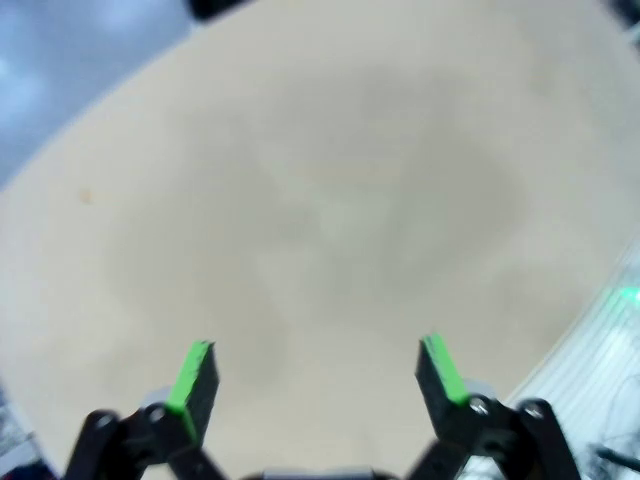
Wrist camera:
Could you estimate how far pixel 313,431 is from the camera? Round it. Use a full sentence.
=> Looking through the camera, pixel 313,431 is about 35 centimetres away.
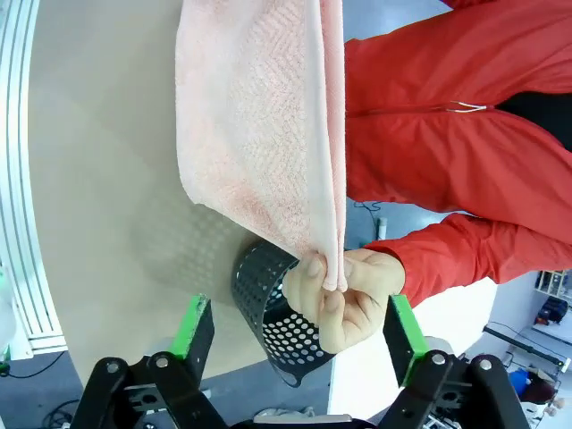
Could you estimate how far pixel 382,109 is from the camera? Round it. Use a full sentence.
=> Looking through the camera, pixel 382,109 is about 57 centimetres away.
